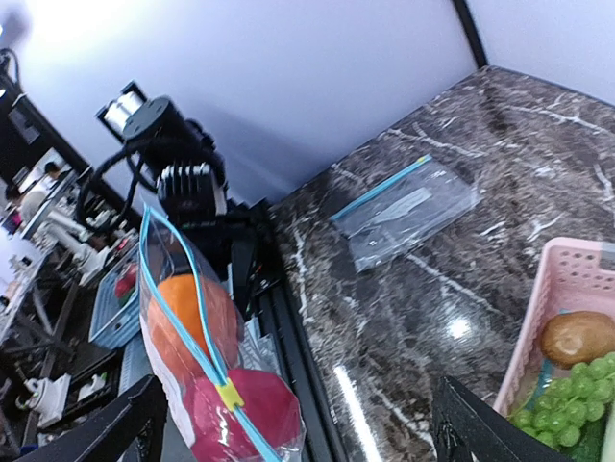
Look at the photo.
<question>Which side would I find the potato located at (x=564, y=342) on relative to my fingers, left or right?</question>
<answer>right</answer>
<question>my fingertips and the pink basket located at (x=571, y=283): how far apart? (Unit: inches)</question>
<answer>14.2 in</answer>
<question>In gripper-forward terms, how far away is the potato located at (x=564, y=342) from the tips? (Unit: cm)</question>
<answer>9.8 cm</answer>
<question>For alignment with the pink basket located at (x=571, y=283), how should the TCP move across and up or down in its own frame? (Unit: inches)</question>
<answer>right by 12.1 in / down by 3.4 in</answer>
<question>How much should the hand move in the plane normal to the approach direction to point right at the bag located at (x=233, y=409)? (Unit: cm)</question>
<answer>left by 3.0 cm / down by 4.3 cm</answer>
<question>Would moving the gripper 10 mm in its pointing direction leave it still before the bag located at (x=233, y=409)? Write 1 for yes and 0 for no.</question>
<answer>1</answer>
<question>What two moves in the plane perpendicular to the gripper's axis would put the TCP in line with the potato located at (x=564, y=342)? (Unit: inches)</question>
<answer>right by 9.7 in / down by 4.0 in</answer>
